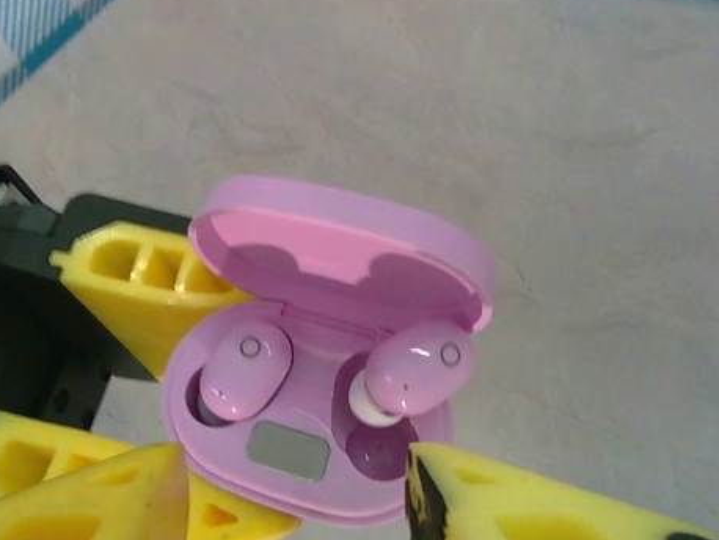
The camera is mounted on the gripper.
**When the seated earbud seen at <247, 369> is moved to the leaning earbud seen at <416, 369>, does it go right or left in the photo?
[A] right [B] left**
A

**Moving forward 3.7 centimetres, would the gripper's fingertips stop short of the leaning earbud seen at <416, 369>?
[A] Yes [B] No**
B

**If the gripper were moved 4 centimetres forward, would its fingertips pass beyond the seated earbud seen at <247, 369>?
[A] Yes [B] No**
A

